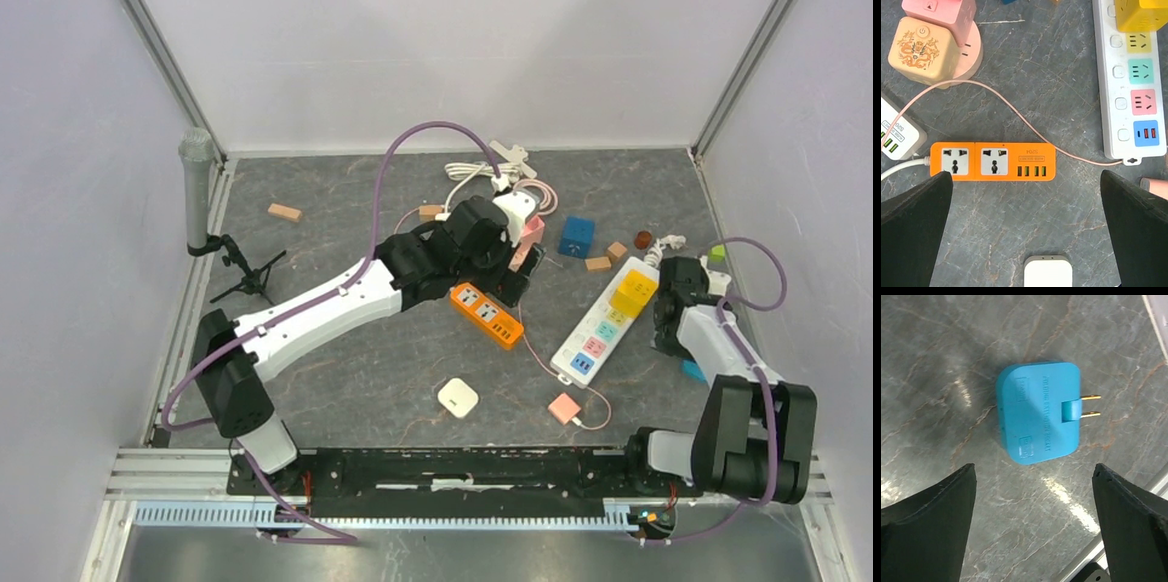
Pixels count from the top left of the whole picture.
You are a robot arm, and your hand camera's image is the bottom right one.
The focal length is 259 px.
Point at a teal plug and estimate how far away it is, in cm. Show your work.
Pixel: (1039, 411)
Opposite edges: (1045, 362), (1054, 458)
Apparent span = sqrt((1054 - 1045)^2 + (458 - 362)^2) = 96 px
Real span: about 6.5 cm
Distance from the camera = focal length * real span / apparent span = 259 * 6.5 / 96 = 17.5 cm
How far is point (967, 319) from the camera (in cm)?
14.5
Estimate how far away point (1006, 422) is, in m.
0.158
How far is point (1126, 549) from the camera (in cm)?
9.4
